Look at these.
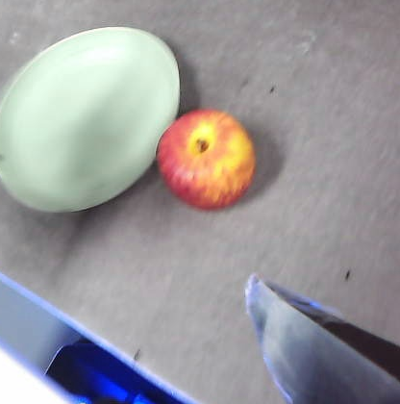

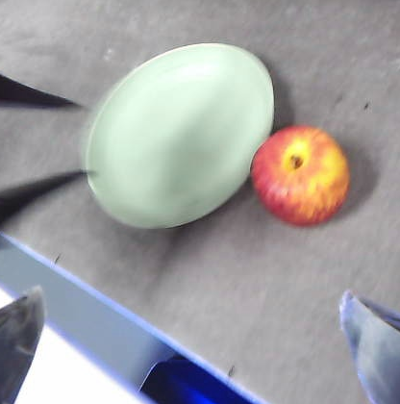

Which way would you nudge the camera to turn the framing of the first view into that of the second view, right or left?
Left
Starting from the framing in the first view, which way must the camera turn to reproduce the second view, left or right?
Left
